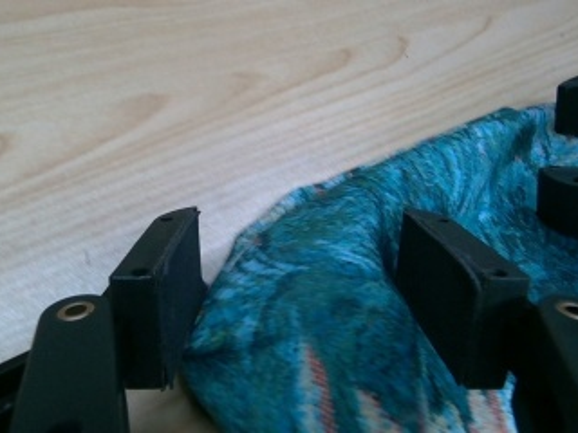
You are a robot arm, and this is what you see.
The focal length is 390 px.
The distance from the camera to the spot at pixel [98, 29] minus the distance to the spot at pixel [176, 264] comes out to 6.8 cm.
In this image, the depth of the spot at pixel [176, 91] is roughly 13.7 cm.
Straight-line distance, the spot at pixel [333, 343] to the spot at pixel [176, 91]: 10.2 cm.
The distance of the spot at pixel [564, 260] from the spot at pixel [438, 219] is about 7.0 cm.
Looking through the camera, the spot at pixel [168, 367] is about 6.9 cm away.
